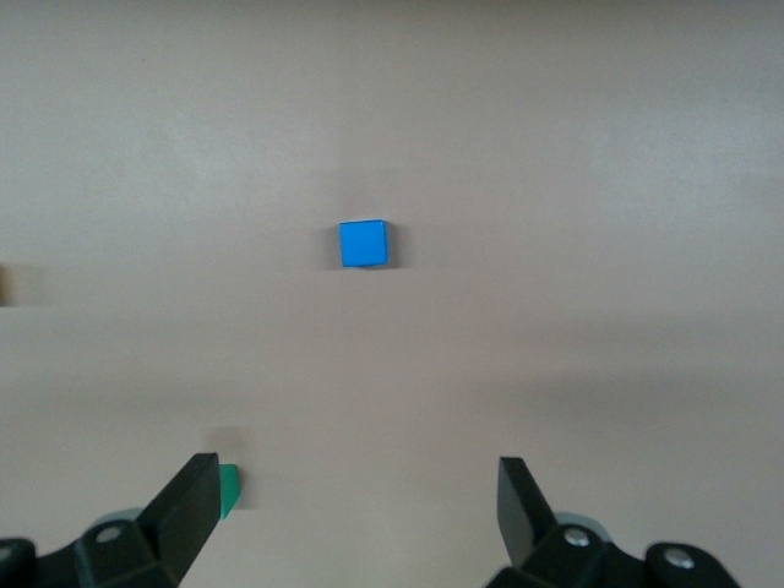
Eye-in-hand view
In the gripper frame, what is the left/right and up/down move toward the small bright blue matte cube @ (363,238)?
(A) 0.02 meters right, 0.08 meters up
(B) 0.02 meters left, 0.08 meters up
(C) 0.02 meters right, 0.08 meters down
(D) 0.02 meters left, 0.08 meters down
(B)
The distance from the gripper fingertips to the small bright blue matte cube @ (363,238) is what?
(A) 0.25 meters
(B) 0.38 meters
(B)
